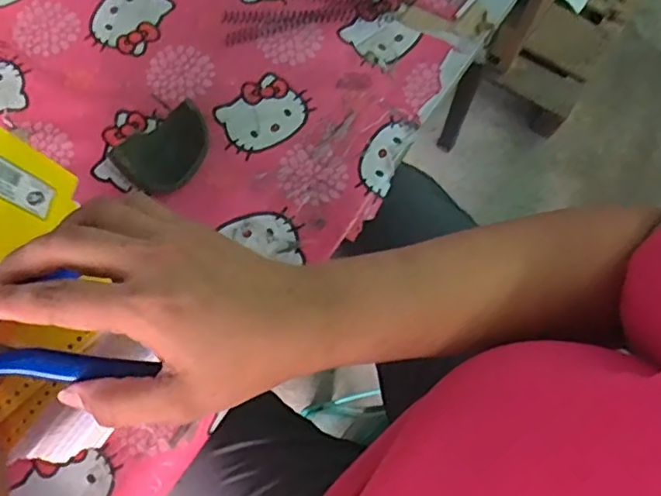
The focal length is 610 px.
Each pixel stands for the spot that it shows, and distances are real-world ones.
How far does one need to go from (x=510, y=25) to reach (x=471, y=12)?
61.2cm

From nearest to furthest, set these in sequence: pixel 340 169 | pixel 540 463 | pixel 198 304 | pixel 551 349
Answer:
pixel 540 463 < pixel 198 304 < pixel 551 349 < pixel 340 169

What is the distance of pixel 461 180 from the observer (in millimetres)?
1385

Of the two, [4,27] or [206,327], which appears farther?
[4,27]

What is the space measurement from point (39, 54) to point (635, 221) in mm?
566

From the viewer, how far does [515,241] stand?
331 mm

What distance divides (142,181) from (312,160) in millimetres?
157

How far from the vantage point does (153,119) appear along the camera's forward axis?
0.597 meters

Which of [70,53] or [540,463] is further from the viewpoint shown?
[70,53]

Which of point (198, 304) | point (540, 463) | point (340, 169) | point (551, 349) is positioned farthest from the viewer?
point (340, 169)

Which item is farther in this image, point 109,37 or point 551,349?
point 109,37

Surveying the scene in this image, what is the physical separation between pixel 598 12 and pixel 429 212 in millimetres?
982

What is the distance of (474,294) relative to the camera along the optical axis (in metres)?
0.329

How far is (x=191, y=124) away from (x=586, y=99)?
103.4cm

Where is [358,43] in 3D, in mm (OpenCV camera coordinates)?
(29, -207, 619)

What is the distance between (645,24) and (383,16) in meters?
1.223

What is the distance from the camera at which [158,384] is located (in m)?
0.274

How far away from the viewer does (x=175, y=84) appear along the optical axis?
1.987 feet

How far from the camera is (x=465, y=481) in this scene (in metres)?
0.252

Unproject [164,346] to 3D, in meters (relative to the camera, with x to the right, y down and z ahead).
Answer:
(-0.071, 0.042, 0.262)

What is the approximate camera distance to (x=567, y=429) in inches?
8.69

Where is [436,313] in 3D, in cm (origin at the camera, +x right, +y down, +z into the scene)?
(5.5, 3.4, 32.1)

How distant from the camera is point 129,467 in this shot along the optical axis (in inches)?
19.57
